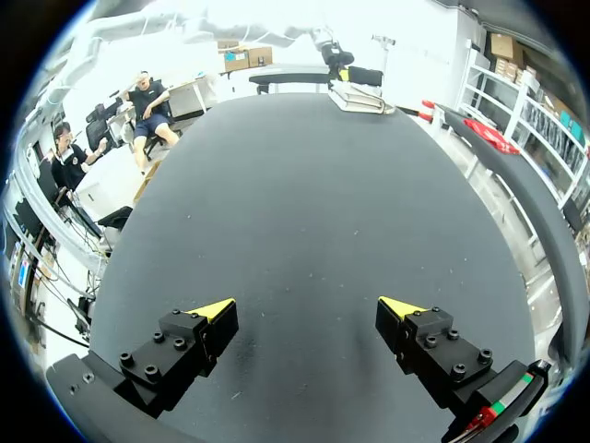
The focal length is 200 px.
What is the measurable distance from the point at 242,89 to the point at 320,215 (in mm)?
2318

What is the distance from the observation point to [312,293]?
0.602 feet

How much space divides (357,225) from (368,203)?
0.149ft

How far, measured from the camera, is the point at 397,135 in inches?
16.17

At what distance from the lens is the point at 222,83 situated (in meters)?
1.67

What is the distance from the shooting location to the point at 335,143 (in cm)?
35.8

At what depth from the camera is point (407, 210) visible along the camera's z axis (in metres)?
0.25

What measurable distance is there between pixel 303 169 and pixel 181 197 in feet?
0.67

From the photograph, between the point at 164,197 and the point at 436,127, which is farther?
the point at 436,127

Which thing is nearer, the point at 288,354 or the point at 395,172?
the point at 288,354

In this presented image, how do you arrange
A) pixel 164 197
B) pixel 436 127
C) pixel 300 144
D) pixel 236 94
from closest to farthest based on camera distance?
pixel 164 197 → pixel 300 144 → pixel 436 127 → pixel 236 94

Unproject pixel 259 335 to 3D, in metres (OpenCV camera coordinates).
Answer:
(-0.042, 0.097, 0.156)

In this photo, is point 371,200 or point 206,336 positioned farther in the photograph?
point 371,200

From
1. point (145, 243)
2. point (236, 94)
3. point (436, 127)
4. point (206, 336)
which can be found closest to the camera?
point (206, 336)

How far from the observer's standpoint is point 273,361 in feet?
0.47

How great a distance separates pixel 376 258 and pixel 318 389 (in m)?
0.15

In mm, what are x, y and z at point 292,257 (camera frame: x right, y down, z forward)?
(-14, 30, 207)

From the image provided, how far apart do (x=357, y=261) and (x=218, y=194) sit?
0.21 meters

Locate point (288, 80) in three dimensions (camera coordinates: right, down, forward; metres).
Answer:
(-0.124, -1.049, 1.086)

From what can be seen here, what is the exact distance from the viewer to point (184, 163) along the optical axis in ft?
1.06

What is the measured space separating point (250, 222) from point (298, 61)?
2.56 metres

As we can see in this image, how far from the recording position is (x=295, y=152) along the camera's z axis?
33.2 centimetres

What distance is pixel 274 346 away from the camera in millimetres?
151
